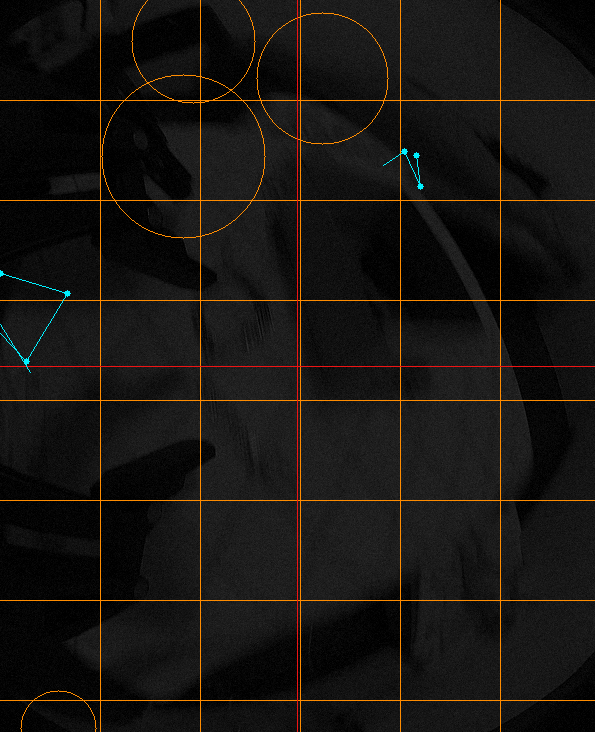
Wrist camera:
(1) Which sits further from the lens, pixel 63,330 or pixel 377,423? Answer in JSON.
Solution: {"result": "pixel 377,423"}
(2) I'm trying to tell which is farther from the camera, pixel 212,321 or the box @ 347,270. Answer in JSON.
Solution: {"result": "pixel 212,321"}
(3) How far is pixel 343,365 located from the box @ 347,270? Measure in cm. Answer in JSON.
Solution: {"result_cm": 6.1}
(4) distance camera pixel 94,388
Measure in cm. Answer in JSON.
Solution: {"result_cm": 15.2}
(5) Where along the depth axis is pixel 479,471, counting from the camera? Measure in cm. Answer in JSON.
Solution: {"result_cm": 22.4}
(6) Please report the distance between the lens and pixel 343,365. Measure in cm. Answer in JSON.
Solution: {"result_cm": 18.3}
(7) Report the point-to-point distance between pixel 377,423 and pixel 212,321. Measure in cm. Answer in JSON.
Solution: {"result_cm": 14.5}
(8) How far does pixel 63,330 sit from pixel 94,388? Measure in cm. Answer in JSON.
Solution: {"result_cm": 5.3}
